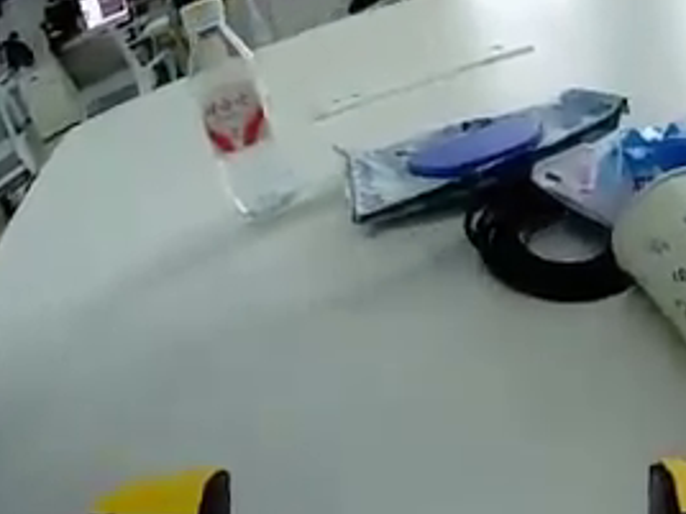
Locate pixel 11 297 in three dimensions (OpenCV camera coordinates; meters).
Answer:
(-0.340, 0.044, 0.473)

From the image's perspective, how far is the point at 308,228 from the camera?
1.308 ft

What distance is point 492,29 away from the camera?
29.09 inches

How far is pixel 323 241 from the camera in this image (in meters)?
0.38

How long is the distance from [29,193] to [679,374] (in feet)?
2.90

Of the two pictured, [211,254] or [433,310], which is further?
[211,254]

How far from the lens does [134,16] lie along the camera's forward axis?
10.480 ft

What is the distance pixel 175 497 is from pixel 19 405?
30.9cm

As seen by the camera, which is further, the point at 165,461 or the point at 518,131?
the point at 518,131

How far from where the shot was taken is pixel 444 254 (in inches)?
12.81

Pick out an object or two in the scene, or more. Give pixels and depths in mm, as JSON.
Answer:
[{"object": "white tabletop", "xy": [372, 471], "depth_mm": 217}]

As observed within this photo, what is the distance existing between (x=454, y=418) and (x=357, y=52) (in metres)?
0.71

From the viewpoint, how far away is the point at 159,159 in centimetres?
65.5

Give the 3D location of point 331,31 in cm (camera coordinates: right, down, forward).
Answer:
(-3.5, -45.2, 102.8)

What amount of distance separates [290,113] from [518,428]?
1.673ft

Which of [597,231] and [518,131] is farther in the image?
[518,131]

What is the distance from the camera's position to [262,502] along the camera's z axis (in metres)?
0.22

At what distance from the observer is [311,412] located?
0.26 metres
